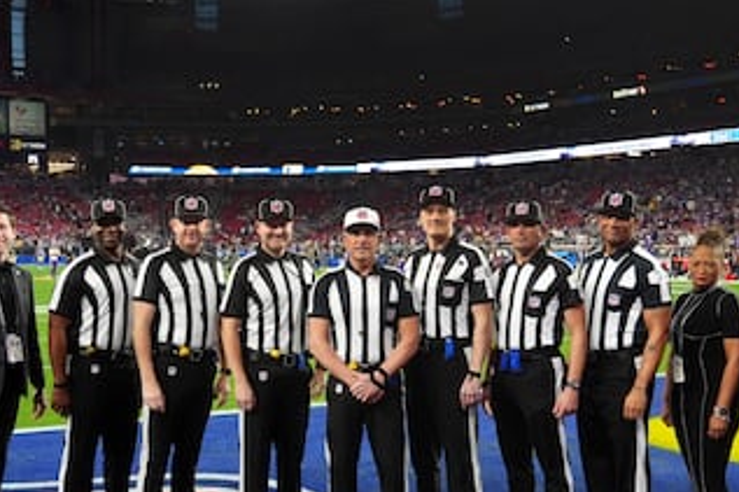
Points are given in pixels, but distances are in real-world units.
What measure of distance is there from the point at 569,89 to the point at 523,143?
4448 mm

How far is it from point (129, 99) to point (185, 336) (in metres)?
55.4

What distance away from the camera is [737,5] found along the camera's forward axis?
157 ft

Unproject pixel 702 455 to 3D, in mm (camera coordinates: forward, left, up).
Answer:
(5283, -1775, -1124)

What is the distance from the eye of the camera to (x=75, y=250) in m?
45.8

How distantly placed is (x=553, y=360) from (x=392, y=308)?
0.91 metres

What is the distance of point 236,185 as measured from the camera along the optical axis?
217 ft

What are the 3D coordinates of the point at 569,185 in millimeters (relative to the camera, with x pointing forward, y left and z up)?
(56027, -11175, 3335)

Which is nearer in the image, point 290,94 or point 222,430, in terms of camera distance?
point 222,430

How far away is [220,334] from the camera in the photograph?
214 inches

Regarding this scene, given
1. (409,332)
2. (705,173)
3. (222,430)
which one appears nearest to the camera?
(409,332)

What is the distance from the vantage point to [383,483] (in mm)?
5234

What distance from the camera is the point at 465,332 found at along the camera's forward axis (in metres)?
5.35

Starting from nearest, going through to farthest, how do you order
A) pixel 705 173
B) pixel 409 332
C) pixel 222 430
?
pixel 409 332, pixel 222 430, pixel 705 173

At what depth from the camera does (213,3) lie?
57.2 meters

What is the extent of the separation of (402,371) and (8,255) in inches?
90.2

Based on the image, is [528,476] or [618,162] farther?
[618,162]

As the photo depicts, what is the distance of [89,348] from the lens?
5.27 m

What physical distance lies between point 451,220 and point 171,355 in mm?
1717

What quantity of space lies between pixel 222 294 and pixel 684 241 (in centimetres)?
4045

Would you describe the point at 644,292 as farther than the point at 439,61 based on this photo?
No

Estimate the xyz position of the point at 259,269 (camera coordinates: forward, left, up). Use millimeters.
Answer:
(5374, 606, -130)

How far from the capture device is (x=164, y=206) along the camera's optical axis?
198 feet
